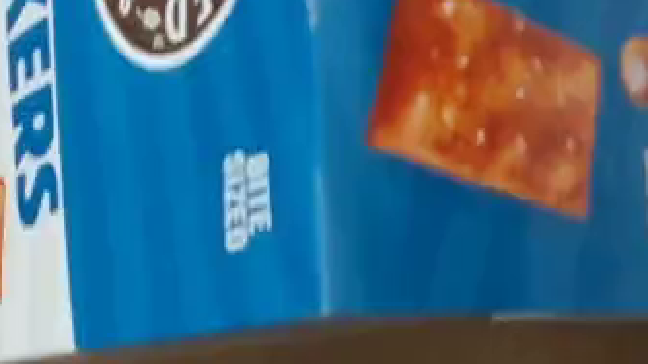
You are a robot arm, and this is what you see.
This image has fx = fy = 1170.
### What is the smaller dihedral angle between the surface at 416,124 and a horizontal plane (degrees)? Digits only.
14

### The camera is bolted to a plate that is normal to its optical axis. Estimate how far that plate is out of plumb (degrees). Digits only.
53

